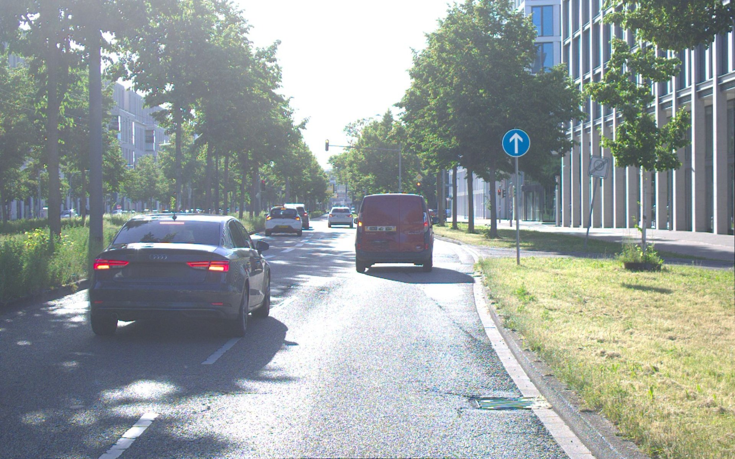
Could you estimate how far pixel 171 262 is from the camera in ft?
44.4

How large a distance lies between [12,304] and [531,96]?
38234 millimetres

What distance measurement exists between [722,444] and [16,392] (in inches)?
223

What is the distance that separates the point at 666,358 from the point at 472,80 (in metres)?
42.9

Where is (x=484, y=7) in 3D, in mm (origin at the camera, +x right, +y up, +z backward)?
(6041, 10910, -66343)

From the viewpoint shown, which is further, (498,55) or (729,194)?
(729,194)

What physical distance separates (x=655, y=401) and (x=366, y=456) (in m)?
2.19

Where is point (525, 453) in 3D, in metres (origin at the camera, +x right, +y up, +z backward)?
(1.01, -1.44, -8.31)

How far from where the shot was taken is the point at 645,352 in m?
12.0

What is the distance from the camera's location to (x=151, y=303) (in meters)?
13.6

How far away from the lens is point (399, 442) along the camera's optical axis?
335 inches

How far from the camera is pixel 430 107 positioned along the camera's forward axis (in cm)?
6654

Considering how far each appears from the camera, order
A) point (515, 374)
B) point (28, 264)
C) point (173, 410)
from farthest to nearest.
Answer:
point (28, 264)
point (515, 374)
point (173, 410)

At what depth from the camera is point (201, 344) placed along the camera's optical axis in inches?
556

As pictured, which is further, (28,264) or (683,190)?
(683,190)

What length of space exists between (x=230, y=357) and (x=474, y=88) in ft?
140

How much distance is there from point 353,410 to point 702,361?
334cm

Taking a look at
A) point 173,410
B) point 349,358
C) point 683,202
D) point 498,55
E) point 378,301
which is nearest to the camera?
point 173,410

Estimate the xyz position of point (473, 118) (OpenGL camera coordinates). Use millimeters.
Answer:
(4494, 4369, -54214)

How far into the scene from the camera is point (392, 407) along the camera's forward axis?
32.9 feet

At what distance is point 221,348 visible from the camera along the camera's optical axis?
13.7 m

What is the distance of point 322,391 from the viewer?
1086 cm
